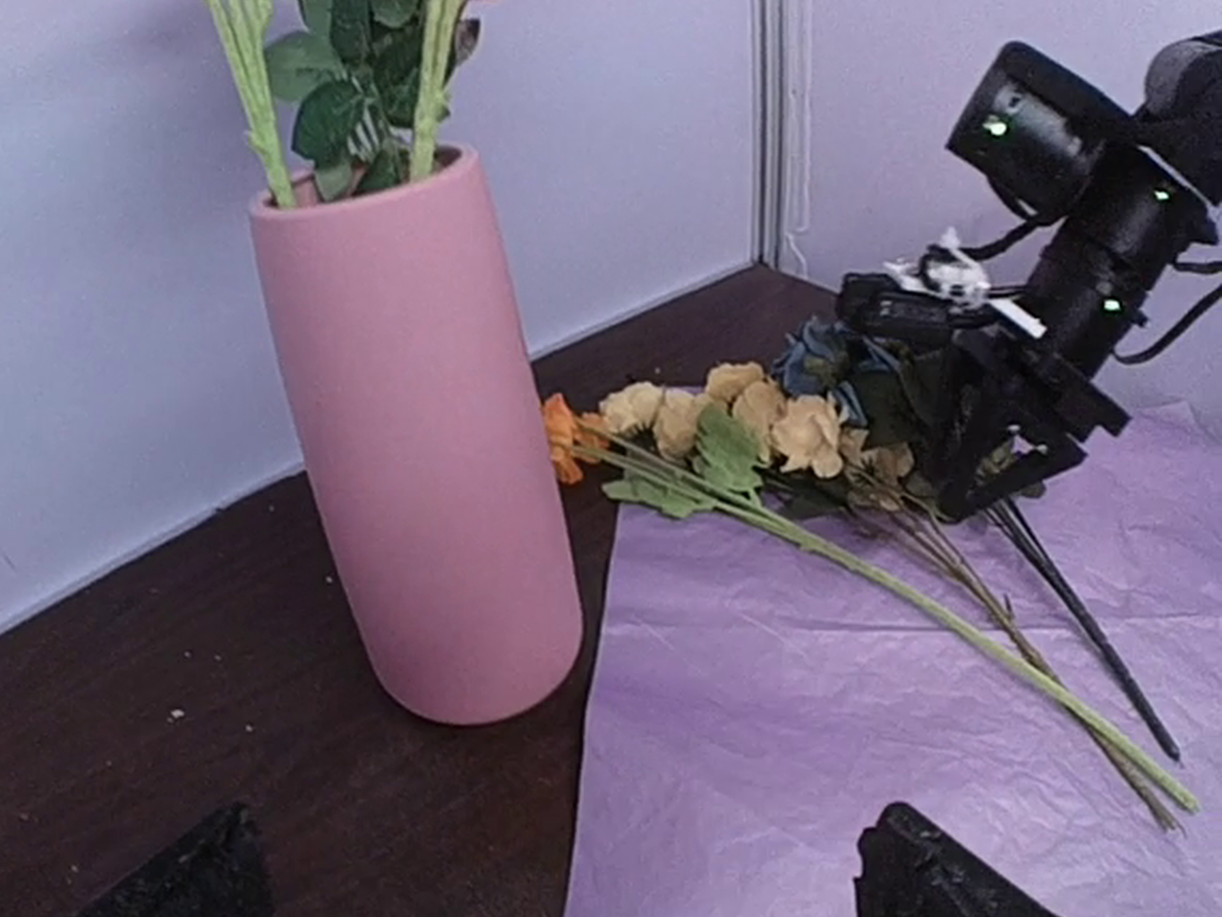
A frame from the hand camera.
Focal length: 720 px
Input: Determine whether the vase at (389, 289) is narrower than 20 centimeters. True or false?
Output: True.
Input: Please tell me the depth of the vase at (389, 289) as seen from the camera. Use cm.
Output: It's about 22.8 centimeters away.
